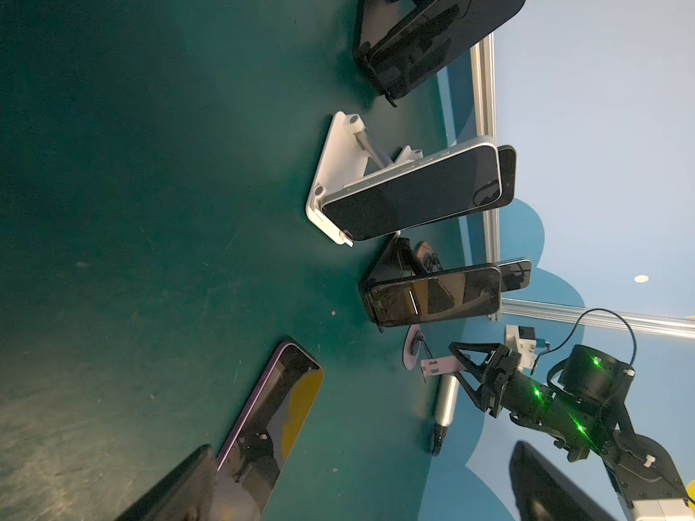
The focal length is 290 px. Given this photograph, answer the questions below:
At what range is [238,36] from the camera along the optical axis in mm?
210

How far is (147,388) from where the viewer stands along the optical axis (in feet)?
0.56

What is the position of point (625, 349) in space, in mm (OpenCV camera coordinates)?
(785, 233, 759)

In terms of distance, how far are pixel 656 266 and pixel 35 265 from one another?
99.7 cm

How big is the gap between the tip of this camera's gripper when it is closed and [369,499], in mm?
437

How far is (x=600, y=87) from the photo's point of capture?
46.8cm

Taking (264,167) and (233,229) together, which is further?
(264,167)

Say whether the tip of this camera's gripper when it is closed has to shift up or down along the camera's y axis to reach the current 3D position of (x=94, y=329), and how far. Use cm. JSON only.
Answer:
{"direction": "up", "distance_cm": 2.7}

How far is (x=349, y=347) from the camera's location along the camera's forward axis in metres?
0.35

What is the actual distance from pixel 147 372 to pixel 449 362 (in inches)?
16.63

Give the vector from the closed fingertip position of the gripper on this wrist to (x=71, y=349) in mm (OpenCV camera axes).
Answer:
(-136, -19, 55)

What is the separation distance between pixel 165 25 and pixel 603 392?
52.1 centimetres

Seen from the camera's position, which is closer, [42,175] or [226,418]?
[42,175]

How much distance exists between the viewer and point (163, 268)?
0.18 metres

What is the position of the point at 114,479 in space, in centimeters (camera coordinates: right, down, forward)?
(-12.8, 11.3, 15.7)

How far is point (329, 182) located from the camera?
0.918 feet

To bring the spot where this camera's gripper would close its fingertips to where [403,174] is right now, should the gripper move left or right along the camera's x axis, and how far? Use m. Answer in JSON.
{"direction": "right", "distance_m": 0.039}

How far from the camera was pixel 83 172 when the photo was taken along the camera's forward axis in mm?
148

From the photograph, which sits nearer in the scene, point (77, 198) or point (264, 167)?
point (77, 198)

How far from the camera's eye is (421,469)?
64.2 cm

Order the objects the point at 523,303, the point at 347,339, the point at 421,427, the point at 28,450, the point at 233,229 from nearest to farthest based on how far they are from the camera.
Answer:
1. the point at 28,450
2. the point at 233,229
3. the point at 347,339
4. the point at 421,427
5. the point at 523,303

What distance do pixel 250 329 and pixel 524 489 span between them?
0.651ft

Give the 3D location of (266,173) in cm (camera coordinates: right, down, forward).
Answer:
(-6.1, -6.0, 23.3)

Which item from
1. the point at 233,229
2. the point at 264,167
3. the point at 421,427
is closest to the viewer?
the point at 233,229

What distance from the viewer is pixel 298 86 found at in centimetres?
25.6

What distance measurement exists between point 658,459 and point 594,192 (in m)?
0.48

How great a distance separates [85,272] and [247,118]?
0.13 meters
